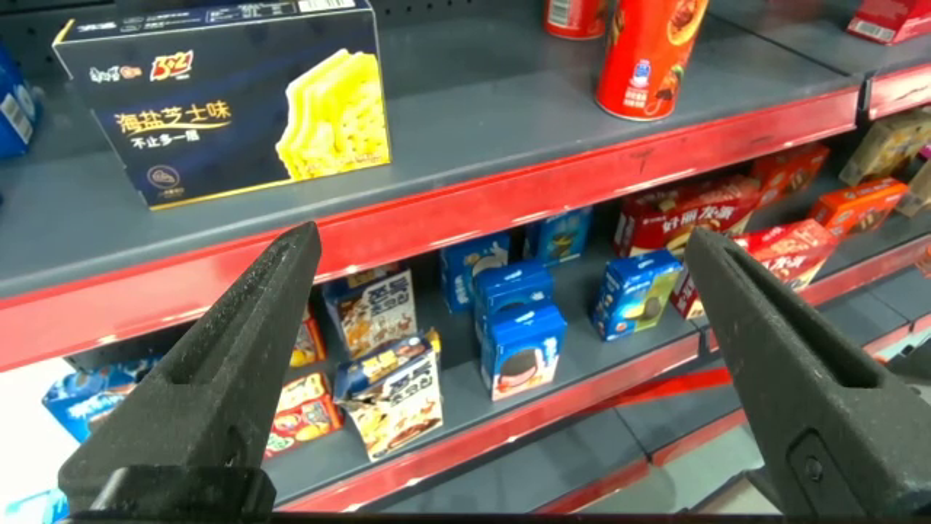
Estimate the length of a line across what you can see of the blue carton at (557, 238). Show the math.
Actual size ≈ 12.1 cm
Opposite edges: (523, 249), (589, 229)
Size in pixels = sqrt((589 - 523)^2 + (249 - 229)^2) = 69 px
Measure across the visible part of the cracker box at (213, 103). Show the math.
Actual size ≈ 11.9 cm
Opposite edges: (97, 116), (380, 85)
Size in pixels = sqrt((380 - 97)^2 + (116 - 85)^2) = 285 px
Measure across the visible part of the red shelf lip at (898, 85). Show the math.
Actual size ≈ 4.0 cm
Opposite edges: (895, 72), (904, 109)
Size in pixels = sqrt((904 - 895)^2 + (109 - 72)^2) = 38 px
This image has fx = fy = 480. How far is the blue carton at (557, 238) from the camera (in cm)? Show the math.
Distance from the camera = focal length * actual size / size in pixels = 480 * 12.1 / 69 = 84.2 cm
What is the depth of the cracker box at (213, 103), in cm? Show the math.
Distance from the camera = focal length * actual size / size in pixels = 480 * 11.9 / 285 = 20.0 cm
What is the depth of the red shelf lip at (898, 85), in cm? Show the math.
Distance from the camera = focal length * actual size / size in pixels = 480 * 4.0 / 38 = 50.5 cm
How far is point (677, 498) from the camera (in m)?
1.05
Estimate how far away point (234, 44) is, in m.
0.19
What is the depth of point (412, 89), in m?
0.38
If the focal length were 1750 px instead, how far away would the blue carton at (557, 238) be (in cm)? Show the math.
Distance from the camera = focal length * actual size / size in pixels = 1750 * 12.1 / 69 = 306.9 cm
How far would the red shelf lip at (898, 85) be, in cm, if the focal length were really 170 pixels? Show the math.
Distance from the camera = focal length * actual size / size in pixels = 170 * 4.0 / 38 = 17.9 cm
